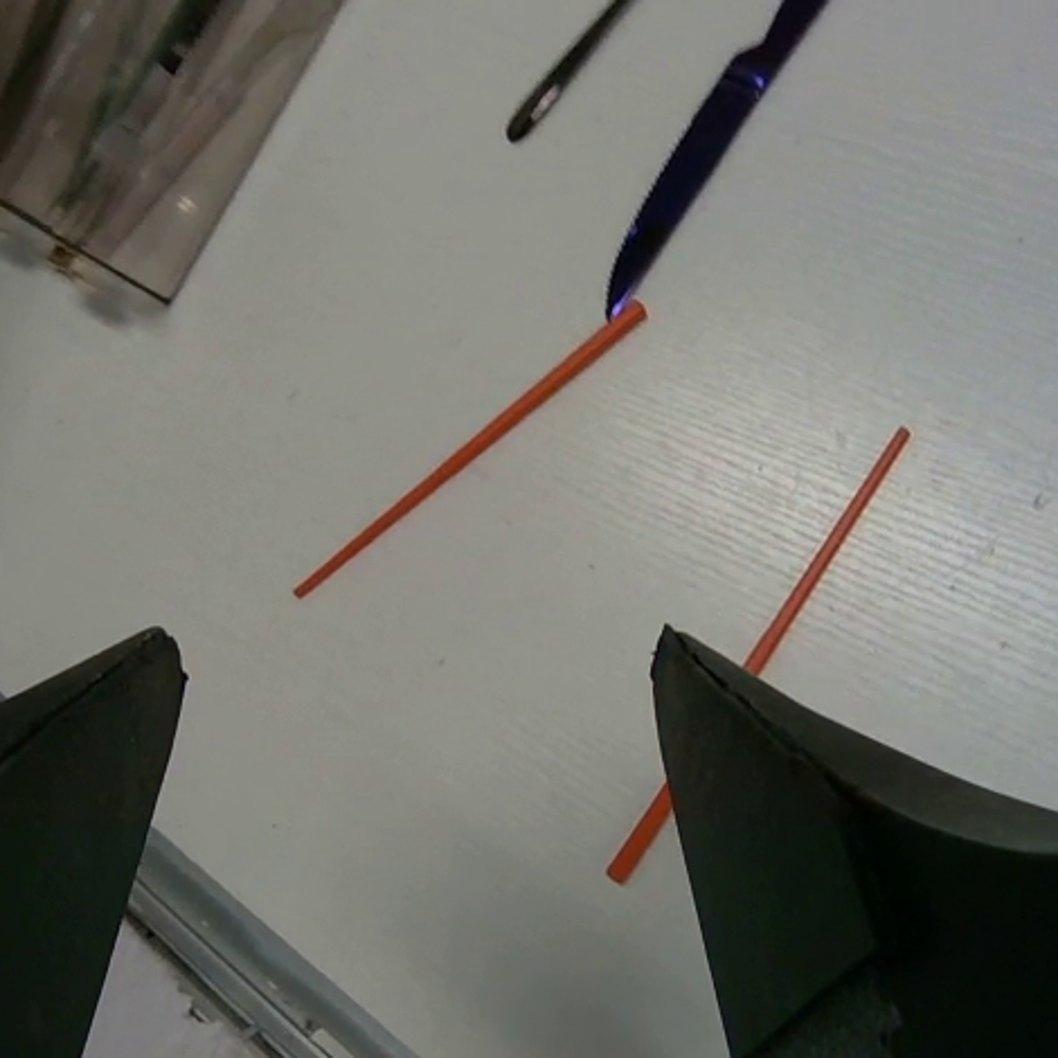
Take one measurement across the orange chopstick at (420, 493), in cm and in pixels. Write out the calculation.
Real span: about 18.6 cm
Opposite edges: (299, 595), (641, 307)
Span in the image = sqrt((641 - 299)^2 + (595 - 307)^2) = 447 px
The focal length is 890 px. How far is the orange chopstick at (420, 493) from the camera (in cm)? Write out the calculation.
Depth = focal length * real span / span in the image = 890 * 18.6 / 447 = 37.0 cm
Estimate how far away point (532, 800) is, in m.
0.33
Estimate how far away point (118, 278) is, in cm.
42.2
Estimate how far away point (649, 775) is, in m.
0.32
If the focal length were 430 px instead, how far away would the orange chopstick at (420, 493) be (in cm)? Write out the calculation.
Depth = focal length * real span / span in the image = 430 * 18.6 / 447 = 17.9 cm
